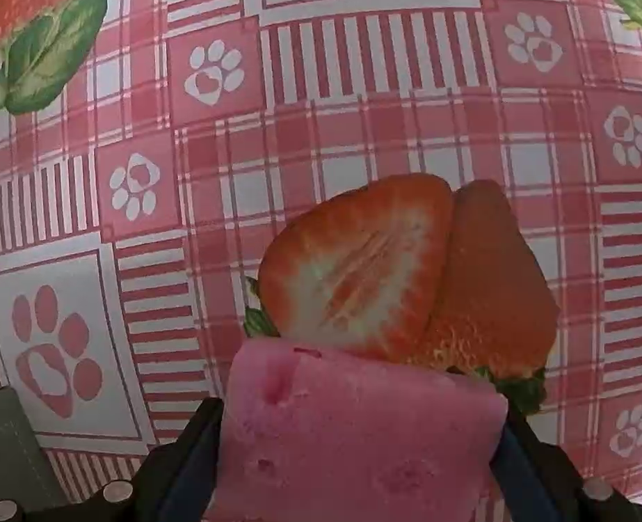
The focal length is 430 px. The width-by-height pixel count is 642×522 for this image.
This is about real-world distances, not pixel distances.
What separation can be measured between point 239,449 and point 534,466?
6.8 cm

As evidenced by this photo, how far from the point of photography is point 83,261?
0.122 metres

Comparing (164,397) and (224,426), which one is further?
(164,397)

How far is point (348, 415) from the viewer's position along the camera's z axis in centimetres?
9.2

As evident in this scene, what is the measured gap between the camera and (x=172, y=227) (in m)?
0.118

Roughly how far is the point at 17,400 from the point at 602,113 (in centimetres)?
22.8

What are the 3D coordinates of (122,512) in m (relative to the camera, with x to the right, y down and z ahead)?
(-0.038, 0.046, 0.063)

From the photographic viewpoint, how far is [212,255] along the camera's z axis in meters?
0.117

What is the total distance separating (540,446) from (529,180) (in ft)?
0.230

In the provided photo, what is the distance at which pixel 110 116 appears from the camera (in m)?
0.117

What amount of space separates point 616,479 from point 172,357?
15.7 cm

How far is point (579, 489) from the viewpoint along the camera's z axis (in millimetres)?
64

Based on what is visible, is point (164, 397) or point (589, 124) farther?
point (164, 397)

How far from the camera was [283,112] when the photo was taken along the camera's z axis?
0.112m

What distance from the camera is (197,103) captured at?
114mm

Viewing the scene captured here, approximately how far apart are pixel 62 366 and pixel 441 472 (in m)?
0.127

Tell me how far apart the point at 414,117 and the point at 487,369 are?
73 millimetres

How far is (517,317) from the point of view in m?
0.110

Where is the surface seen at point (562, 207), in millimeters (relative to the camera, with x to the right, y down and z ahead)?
(68, -16, 106)

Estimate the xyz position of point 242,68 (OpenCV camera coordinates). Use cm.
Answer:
(-2.3, -5.5, 11.2)
